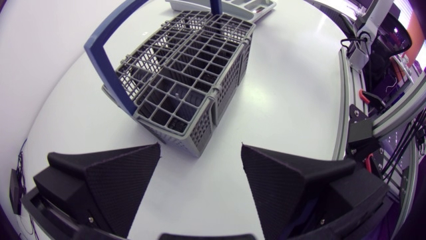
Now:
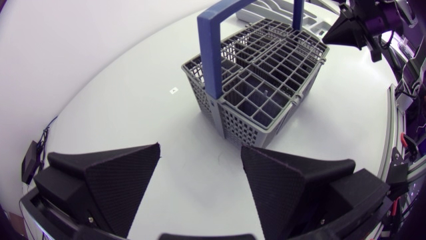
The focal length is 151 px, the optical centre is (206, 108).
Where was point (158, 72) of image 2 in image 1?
hidden
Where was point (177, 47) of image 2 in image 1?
[116, 48]
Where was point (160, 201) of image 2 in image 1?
hidden
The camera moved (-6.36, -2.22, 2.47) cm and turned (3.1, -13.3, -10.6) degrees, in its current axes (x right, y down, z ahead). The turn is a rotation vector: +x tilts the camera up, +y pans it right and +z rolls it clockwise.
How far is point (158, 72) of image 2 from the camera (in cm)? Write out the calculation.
Same point in image 1: hidden, so can't triangulate
Depth by eye ≈ 40.2 cm
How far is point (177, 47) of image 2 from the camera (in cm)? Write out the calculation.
Same point in image 1: (116, 48)
Lens distortion: too large to triangulate
Depth by eye ≈ 46.1 cm
